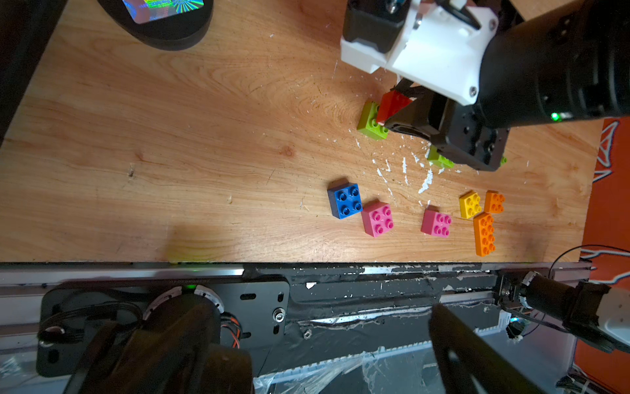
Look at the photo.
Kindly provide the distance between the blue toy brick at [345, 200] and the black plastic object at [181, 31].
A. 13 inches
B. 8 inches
B
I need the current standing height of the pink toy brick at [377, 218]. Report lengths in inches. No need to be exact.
1 inch
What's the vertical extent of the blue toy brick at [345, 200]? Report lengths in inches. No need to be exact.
1 inch
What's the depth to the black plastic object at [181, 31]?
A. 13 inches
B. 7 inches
B
